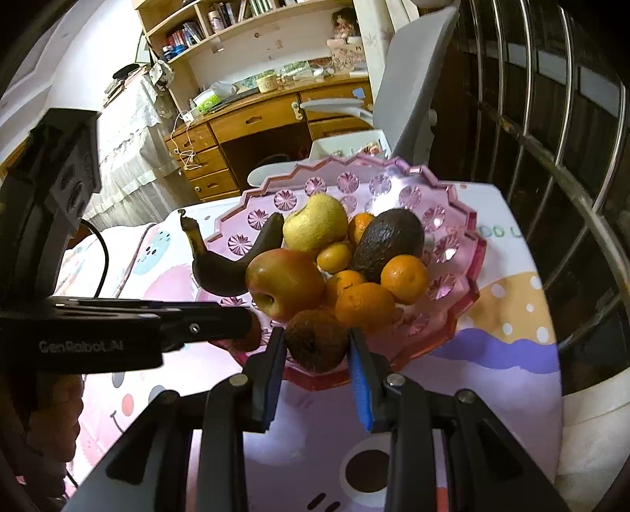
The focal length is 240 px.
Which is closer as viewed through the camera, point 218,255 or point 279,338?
point 279,338

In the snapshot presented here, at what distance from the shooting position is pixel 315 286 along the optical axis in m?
0.193

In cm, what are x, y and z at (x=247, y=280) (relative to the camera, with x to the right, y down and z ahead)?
(-5.8, 0.7, 19.6)

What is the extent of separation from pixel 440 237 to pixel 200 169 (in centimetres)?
140.5

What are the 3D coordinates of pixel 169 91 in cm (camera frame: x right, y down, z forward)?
(-93.3, -114.8, 99.6)

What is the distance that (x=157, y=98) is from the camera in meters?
0.953

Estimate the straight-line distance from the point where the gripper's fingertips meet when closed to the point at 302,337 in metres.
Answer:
0.020

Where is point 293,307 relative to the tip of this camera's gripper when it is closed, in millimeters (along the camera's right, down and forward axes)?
(-18, -8, 58)

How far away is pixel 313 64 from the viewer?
1056 mm

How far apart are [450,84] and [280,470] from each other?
0.875 m

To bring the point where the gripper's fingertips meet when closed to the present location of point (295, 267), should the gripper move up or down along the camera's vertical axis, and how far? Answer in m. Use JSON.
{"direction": "up", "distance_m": 0.039}

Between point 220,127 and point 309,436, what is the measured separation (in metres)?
1.297

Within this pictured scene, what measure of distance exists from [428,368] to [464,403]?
138 millimetres

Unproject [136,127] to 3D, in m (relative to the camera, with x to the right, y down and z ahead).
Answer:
(-1.123, -0.902, 0.992)

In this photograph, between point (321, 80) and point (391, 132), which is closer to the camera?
point (391, 132)

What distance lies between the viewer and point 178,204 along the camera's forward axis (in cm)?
134.9

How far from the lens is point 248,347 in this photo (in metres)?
0.159

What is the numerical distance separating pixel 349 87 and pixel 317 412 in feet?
3.558

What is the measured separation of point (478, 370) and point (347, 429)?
126 millimetres

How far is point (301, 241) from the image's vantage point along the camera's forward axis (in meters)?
0.243

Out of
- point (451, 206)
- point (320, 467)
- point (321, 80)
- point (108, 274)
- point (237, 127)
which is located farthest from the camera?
point (237, 127)

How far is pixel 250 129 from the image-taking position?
100.5 centimetres

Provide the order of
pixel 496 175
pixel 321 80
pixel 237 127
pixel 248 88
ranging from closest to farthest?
pixel 496 175, pixel 321 80, pixel 237 127, pixel 248 88

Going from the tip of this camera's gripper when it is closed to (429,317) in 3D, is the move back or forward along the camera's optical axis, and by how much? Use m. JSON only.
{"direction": "forward", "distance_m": 0.026}

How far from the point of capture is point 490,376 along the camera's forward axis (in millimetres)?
158

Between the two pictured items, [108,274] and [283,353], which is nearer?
[283,353]

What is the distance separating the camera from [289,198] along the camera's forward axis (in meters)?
0.306
